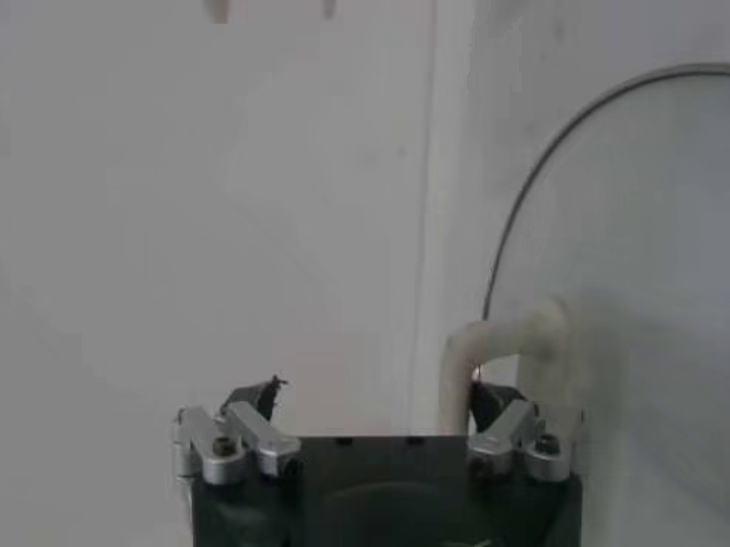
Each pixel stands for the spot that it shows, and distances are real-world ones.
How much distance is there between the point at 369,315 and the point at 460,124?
0.258 meters

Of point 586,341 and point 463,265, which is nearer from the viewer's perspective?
point 586,341

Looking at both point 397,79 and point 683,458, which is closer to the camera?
point 683,458

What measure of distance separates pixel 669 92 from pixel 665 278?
0.065m

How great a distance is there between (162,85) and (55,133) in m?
0.129

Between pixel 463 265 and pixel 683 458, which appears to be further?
pixel 463 265

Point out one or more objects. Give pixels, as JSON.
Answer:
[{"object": "handle", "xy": [510, 347]}]

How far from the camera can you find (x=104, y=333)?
0.555 metres

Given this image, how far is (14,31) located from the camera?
50.9 centimetres

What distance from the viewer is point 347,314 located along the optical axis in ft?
1.947

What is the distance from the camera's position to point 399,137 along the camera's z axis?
57.4cm

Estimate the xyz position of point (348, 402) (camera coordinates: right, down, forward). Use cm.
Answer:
(-2.1, 16.0, 60.9)

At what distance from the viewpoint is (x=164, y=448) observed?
0.584 m

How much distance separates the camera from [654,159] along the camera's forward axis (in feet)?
0.592

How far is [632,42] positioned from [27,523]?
2.422 feet

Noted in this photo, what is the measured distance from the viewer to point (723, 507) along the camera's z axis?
0.473 ft

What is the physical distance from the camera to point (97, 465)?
569mm

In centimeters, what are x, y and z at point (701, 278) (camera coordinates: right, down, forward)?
(10.6, 0.2, 15.7)
